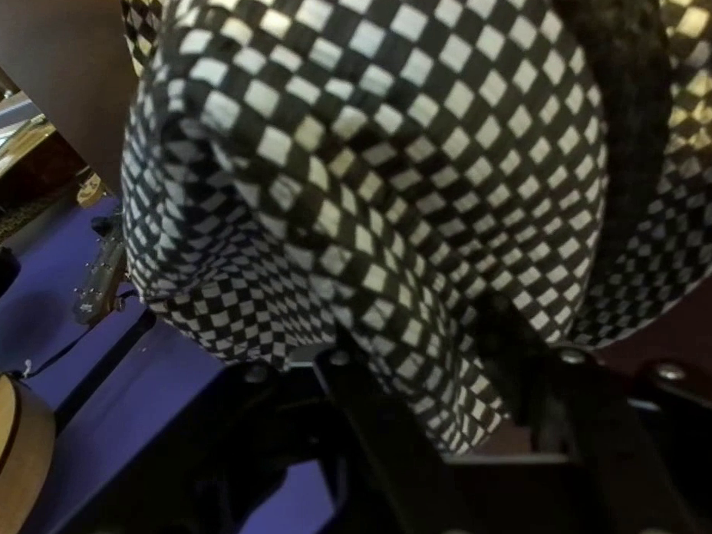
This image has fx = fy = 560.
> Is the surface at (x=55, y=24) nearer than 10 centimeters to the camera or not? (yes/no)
No.
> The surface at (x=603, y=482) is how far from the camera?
8.2 centimeters.
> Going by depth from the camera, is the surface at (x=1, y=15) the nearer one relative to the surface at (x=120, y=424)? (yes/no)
Yes.
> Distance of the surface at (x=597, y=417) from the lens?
10.0 centimeters.
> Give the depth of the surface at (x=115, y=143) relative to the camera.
33.2 centimeters.
